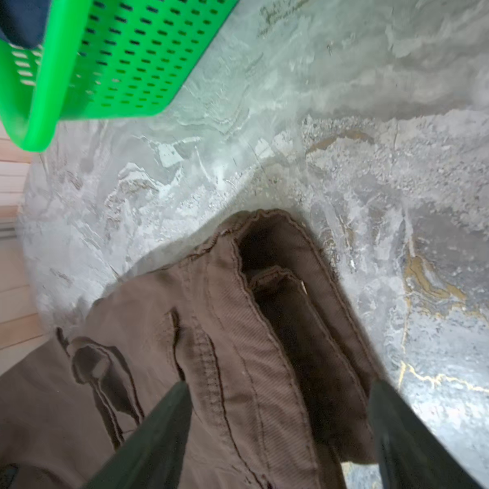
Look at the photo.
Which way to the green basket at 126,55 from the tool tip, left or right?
left
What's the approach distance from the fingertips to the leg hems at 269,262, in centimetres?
roughly 9 centimetres
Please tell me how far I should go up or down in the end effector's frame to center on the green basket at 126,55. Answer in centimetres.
up: 11 centimetres
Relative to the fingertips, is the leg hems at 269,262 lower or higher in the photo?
higher
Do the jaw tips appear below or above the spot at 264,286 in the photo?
below
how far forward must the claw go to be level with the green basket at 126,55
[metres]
roughly 0.12 metres
